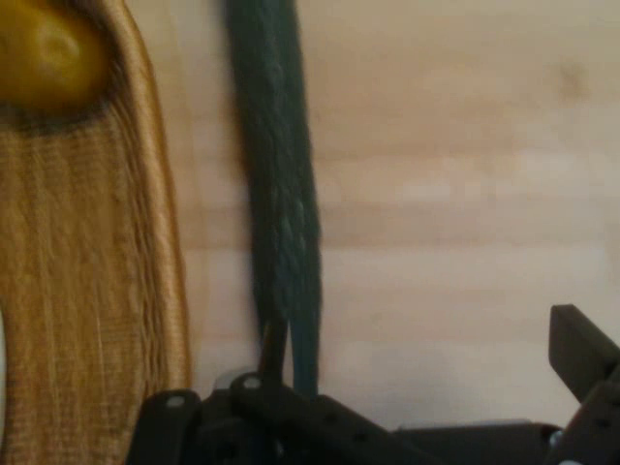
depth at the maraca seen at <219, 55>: Can't see any maraca
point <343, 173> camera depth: 317 millimetres
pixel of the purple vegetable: Not in frame
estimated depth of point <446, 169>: 312 millimetres
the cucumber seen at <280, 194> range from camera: 313 millimetres
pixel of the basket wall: <87, 291>
